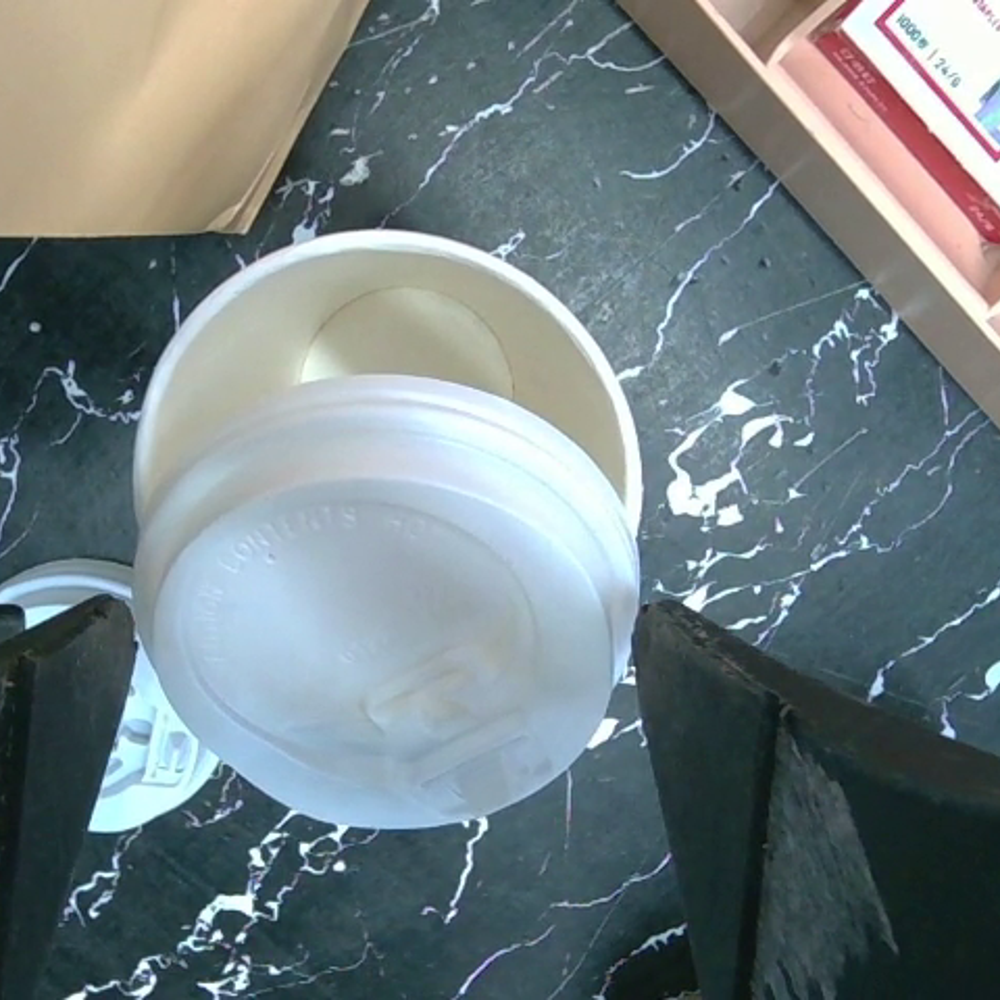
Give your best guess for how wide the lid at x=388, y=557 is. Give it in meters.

0.078 metres

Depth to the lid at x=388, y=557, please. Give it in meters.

0.141 metres

